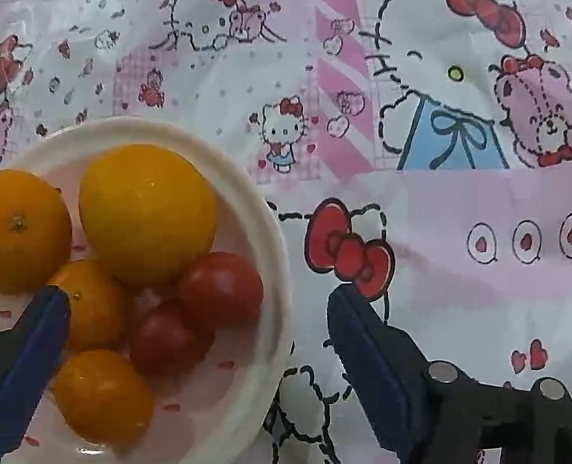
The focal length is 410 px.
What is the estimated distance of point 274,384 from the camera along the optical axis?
5.58 inches

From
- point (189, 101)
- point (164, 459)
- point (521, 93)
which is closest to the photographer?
point (164, 459)

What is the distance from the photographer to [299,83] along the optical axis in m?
0.20

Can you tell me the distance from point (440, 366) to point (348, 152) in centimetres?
11.9

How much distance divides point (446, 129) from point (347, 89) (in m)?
0.05

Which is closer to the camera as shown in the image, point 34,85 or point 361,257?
point 361,257

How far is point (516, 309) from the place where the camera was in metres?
0.15

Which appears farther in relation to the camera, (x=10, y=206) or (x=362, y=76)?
(x=362, y=76)

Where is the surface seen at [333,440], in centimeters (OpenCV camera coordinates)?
(2.2, 8.1, 14.6)

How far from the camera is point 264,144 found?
195mm

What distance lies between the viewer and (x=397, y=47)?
19.7 cm

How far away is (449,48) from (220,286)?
0.16m

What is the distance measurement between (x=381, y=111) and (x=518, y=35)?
0.10 meters

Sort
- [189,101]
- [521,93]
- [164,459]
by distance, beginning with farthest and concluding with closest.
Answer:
[189,101], [521,93], [164,459]

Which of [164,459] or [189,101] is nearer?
[164,459]

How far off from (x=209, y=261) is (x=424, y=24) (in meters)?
0.17

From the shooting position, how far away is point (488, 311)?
149mm

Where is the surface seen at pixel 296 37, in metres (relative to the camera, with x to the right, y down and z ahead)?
(0.009, -0.106, 0.211)

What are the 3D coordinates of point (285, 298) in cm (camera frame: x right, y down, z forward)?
(0.0, 2.5, 15.3)

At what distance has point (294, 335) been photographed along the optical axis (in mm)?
165

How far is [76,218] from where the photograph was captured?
19.6 centimetres

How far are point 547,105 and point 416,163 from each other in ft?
0.25

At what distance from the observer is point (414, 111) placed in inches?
7.22
